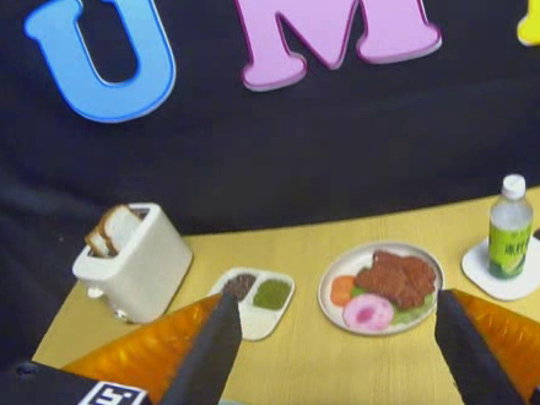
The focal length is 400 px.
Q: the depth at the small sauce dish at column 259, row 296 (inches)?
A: 27.3 inches
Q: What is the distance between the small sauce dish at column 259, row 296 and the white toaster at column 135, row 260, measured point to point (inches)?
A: 8.9 inches
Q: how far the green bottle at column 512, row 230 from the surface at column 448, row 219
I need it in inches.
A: 10.4 inches
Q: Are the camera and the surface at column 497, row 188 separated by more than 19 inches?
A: yes
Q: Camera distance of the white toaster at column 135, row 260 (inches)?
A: 26.8 inches
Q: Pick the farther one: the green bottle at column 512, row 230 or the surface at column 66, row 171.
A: the surface at column 66, row 171
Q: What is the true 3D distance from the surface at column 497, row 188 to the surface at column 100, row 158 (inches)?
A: 35.0 inches
